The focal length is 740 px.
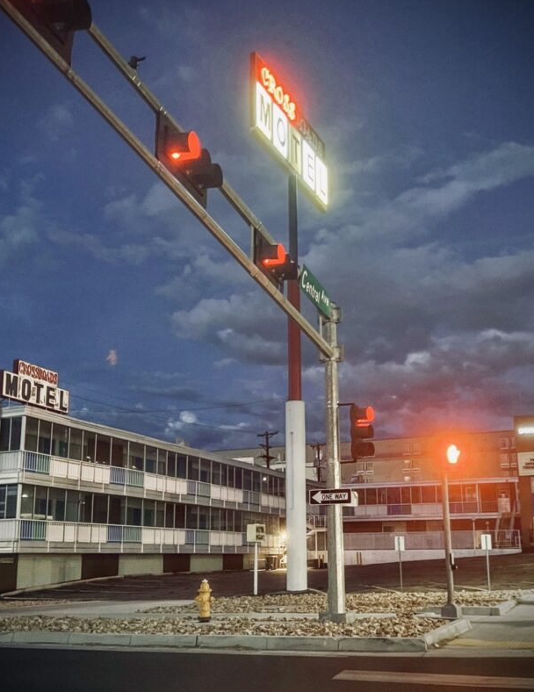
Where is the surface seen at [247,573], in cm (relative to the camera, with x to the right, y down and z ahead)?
(-119, 1355, 4425)

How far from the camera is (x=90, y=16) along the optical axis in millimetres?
5693

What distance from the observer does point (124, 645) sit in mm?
13046

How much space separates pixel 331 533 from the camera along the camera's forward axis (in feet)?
46.9

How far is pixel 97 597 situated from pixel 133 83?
2445cm

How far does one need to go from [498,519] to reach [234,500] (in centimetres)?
2765

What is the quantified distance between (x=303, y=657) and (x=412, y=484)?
66321mm

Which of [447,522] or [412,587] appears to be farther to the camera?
[412,587]

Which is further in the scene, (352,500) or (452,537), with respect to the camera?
(452,537)

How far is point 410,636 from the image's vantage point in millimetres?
11700

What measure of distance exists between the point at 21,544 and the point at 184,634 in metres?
22.1

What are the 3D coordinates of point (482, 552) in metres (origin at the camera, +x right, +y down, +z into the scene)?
(15.79, 15.15, 54.69)

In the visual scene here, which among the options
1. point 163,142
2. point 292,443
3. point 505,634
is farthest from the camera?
point 292,443

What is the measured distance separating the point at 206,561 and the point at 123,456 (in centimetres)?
1325

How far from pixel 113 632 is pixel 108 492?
84.6 feet

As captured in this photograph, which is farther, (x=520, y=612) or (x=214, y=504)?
(x=214, y=504)

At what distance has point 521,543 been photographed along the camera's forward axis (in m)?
55.6

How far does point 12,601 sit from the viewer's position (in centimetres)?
2839

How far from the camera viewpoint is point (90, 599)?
89.3 feet

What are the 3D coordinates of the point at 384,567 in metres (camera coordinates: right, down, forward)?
(6.41, 12.13, 40.72)

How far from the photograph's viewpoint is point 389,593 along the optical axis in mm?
22439

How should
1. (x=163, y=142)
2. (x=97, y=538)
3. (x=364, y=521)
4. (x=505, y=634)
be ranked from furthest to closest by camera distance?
1. (x=364, y=521)
2. (x=97, y=538)
3. (x=505, y=634)
4. (x=163, y=142)

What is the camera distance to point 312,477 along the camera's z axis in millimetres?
78984
